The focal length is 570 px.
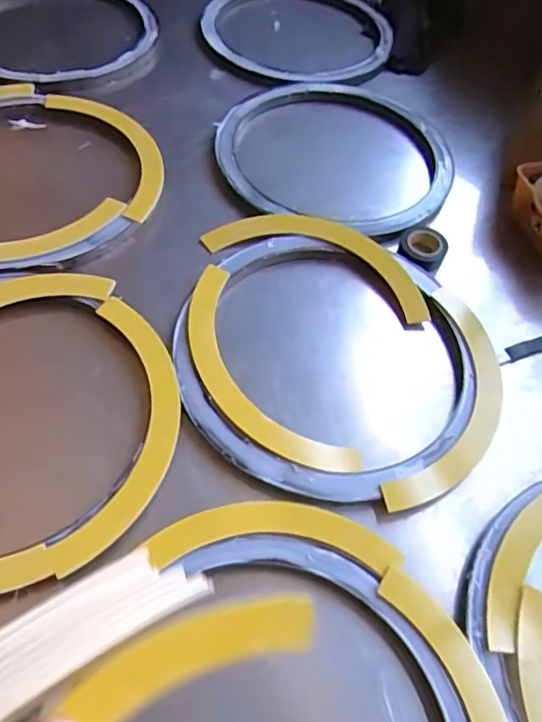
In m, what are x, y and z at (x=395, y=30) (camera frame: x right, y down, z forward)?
(0.225, -0.598, 1.022)

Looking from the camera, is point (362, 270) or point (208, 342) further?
point (362, 270)

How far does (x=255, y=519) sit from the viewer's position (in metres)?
0.50

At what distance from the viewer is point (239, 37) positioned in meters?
1.03

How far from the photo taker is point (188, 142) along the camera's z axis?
31.82 inches

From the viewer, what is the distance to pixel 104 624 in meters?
0.27

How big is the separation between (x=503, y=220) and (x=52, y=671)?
2.618ft

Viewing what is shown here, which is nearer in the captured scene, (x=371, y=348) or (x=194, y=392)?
(x=194, y=392)

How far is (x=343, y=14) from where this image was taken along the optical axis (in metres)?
1.03

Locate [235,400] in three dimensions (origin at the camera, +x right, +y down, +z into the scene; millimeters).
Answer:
(-35, 40, 567)

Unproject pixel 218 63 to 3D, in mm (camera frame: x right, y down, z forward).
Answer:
(-88, -495, 940)

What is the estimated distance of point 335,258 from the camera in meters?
0.70

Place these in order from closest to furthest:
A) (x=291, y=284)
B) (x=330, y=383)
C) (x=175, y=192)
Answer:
1. (x=330, y=383)
2. (x=291, y=284)
3. (x=175, y=192)

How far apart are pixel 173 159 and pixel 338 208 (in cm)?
23.9

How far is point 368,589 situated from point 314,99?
28.92 inches

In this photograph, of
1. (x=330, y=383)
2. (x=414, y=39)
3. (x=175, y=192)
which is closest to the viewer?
(x=330, y=383)

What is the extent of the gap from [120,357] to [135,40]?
60.7cm

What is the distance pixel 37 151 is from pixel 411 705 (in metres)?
0.79

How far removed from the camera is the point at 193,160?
2.563ft

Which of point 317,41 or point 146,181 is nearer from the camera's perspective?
point 146,181

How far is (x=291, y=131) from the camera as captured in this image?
85.3 centimetres

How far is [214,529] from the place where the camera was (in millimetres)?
495

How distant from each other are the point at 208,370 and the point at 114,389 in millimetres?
98
